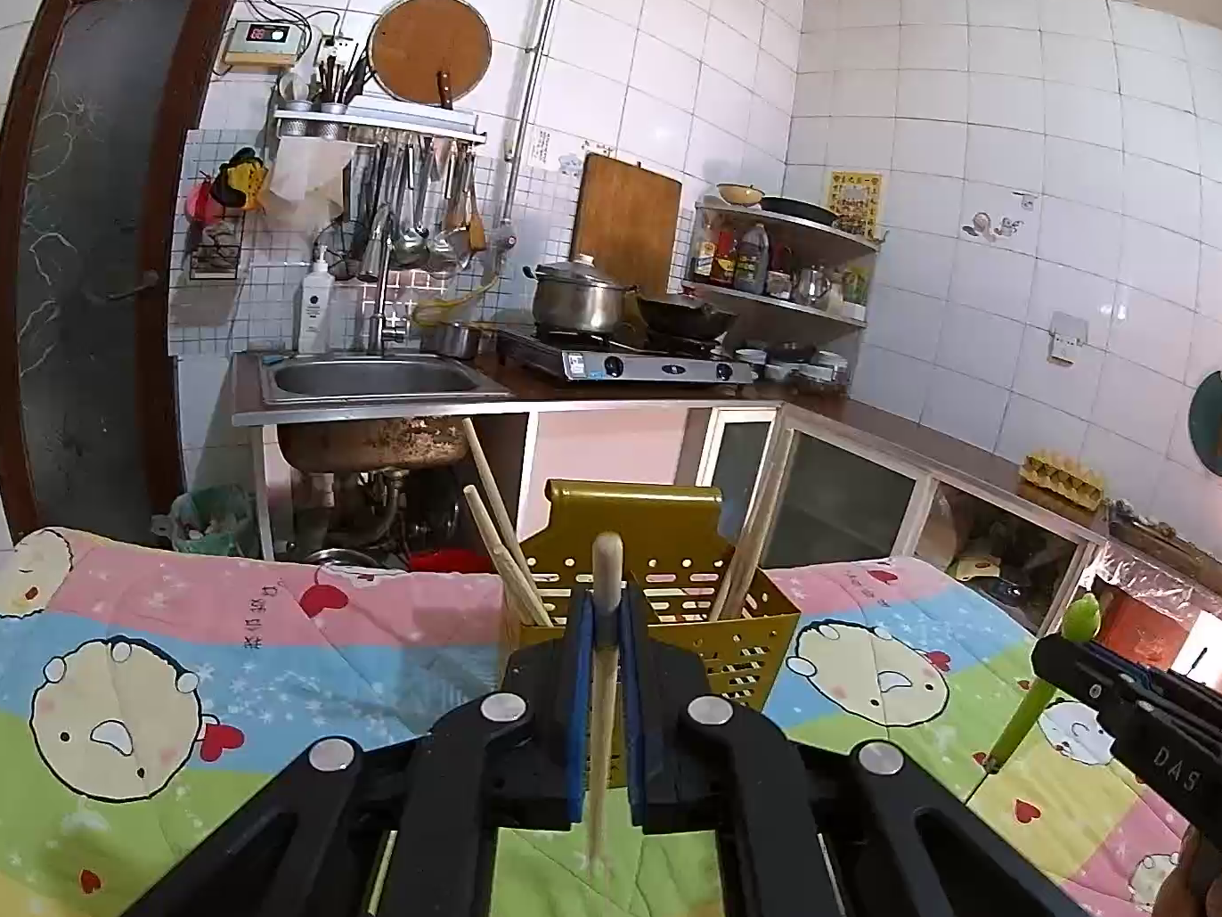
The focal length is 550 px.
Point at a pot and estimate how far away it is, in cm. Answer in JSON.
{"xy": [582, 300], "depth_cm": 135.1}
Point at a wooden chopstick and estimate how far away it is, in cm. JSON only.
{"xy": [606, 558], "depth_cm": 12.2}
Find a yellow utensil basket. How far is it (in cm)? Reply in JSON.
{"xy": [676, 553], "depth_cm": 33.1}
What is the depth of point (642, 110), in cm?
165.4
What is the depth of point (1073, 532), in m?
0.989
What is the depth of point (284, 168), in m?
0.968
